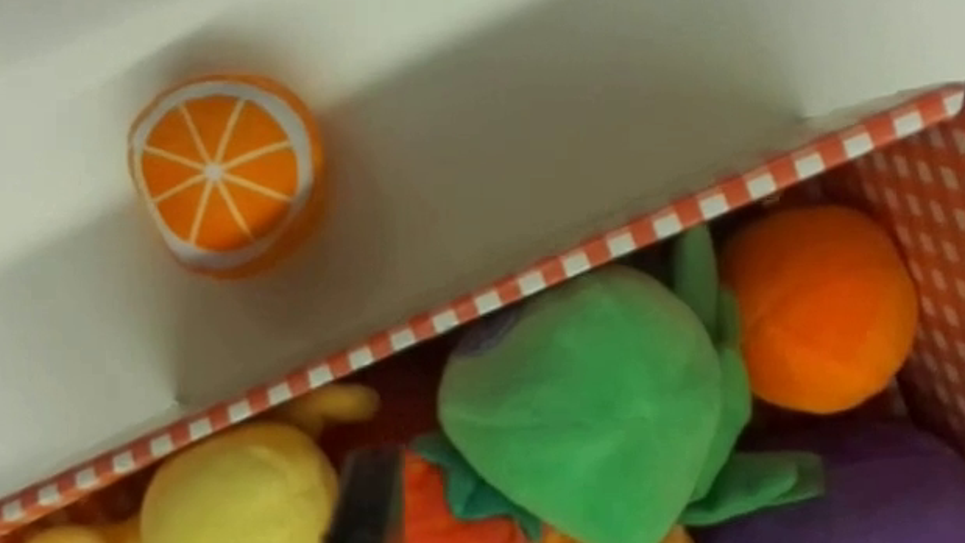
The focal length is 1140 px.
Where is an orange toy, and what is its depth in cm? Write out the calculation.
Location: (816, 276)
Edges: (798, 208), (852, 407)
Span in pixels = sqrt((852 - 798)**2 + (407 - 208)**2) = 206 px
True span ~ 5.5 cm
Depth = focal length * true span / span in pixels = 1140 * 5.5 / 206 = 30.4 cm
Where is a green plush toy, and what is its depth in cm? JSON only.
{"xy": [594, 389], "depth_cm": 25.1}
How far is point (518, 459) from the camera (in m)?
0.255
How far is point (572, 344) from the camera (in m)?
0.253
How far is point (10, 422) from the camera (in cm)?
38.0
